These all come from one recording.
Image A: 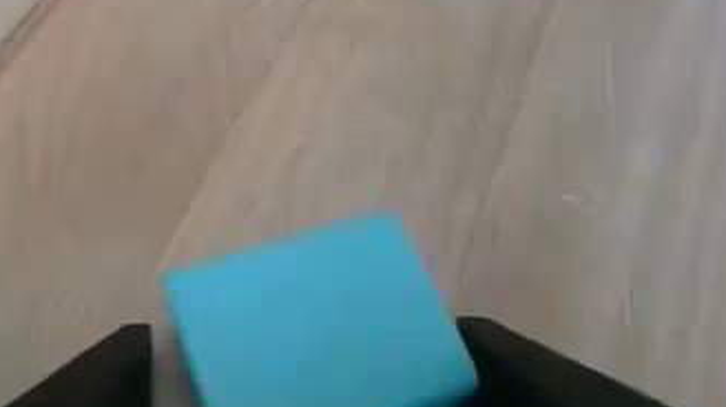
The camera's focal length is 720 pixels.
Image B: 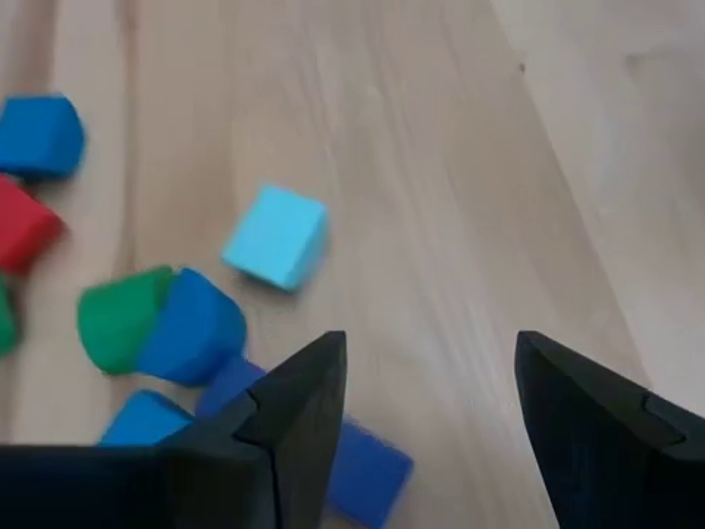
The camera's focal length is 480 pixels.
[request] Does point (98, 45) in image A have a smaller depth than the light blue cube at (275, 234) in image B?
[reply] yes
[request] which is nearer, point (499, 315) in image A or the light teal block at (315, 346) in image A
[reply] light teal block at (315, 346) in image A
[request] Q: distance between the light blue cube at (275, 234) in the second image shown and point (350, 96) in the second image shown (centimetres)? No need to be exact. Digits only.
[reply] 9
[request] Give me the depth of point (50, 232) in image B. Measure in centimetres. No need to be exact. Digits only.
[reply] 21
